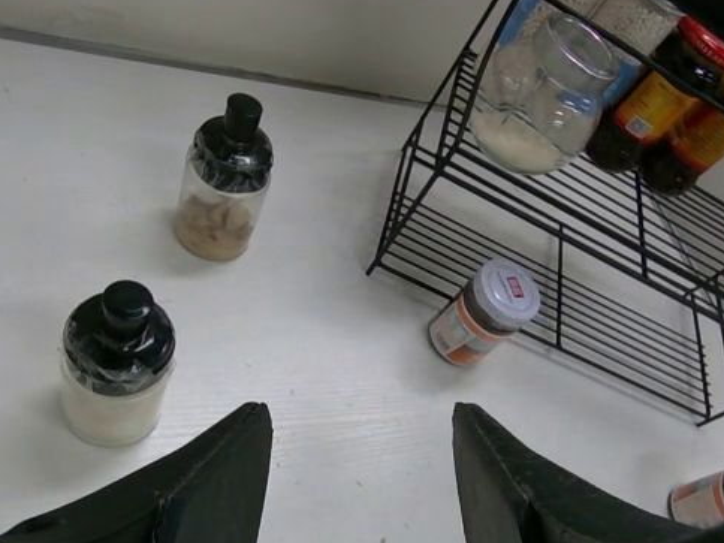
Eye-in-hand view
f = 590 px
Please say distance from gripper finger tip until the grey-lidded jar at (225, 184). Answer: About 0.33 meters.
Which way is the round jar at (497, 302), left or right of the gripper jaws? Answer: right
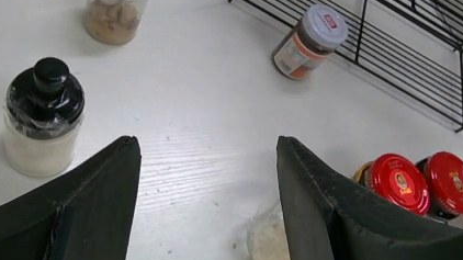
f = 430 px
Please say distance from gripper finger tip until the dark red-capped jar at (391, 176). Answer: About 0.30 meters.
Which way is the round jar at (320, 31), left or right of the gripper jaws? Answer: right
